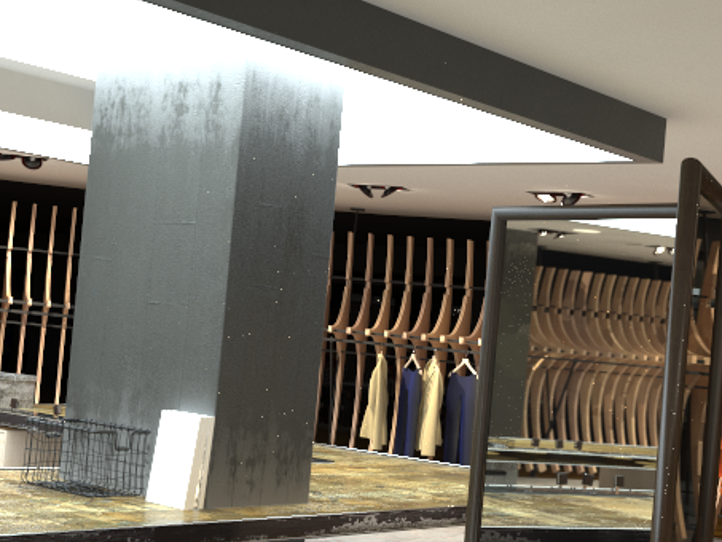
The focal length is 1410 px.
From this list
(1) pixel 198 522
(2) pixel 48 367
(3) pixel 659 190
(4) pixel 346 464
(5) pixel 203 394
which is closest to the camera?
(1) pixel 198 522

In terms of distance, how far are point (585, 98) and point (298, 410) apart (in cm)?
223

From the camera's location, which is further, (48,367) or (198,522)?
(48,367)

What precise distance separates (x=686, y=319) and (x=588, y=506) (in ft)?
3.66

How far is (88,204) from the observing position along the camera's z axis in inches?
240

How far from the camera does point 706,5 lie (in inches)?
206

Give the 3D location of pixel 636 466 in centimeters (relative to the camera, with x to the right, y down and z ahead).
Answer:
(73, 52, 382)

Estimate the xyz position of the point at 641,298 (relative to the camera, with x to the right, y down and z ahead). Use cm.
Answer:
(75, 8, 386)

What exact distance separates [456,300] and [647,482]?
17551 millimetres

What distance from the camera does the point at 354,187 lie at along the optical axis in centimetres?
1238

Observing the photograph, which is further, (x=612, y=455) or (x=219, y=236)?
(x=219, y=236)

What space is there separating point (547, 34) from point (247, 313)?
169 cm

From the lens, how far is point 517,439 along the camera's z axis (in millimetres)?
4138

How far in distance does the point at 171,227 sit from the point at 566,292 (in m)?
2.20

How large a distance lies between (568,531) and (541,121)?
3049 mm

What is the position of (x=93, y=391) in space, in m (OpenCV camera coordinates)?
(-1.14, 0.51, 5.96)

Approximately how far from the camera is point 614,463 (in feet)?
12.7

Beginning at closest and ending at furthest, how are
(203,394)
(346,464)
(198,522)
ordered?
(198,522), (203,394), (346,464)

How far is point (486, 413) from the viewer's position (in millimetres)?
4232

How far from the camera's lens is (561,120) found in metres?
6.80

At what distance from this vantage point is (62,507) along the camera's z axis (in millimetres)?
5140

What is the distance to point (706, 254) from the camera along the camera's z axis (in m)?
3.30

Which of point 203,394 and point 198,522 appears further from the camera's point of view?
point 203,394
